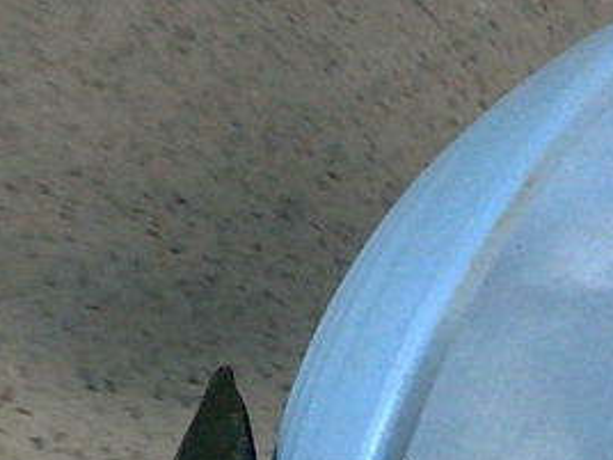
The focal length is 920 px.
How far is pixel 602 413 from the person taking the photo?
150 mm

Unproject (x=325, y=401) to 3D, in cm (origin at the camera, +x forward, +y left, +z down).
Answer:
(7.8, -0.1, 1.4)

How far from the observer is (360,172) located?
242mm

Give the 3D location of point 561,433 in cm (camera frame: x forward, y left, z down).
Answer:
(14.6, -3.8, 3.1)

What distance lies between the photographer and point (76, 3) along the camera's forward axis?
21.2 cm

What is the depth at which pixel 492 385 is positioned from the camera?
5.47 inches

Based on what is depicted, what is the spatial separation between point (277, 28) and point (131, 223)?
0.07m

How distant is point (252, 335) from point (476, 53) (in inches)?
4.19

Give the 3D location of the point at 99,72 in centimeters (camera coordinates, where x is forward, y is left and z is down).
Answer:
(21.2, 4.9, -3.8)

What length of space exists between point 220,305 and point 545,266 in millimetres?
97

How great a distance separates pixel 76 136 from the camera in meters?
0.21

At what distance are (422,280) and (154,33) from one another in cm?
16.3

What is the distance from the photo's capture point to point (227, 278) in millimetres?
219

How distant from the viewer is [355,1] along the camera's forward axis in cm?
24.9

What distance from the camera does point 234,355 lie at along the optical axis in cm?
21.6

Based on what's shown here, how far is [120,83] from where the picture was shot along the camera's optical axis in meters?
0.21

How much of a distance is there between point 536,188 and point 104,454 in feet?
0.49
